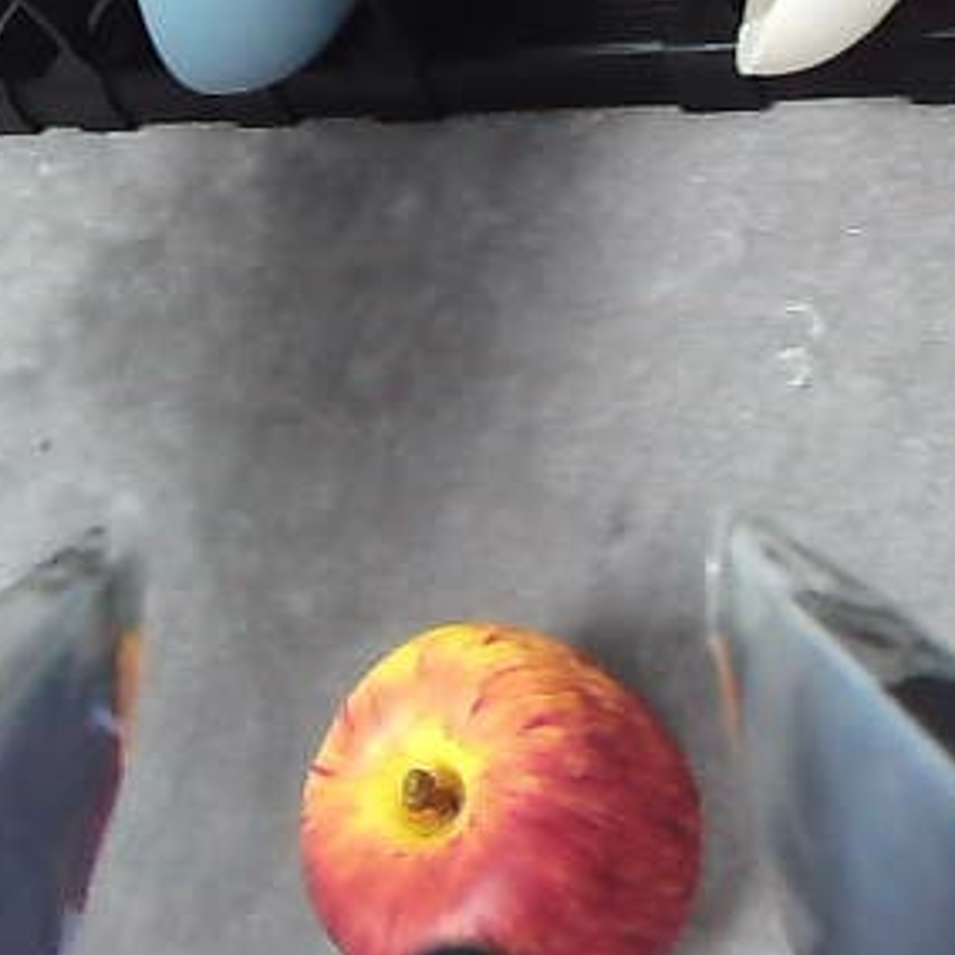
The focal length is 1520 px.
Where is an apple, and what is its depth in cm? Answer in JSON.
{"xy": [507, 808], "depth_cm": 26.3}
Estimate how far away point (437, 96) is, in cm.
43.6
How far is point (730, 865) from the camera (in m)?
0.30
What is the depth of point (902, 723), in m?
0.09
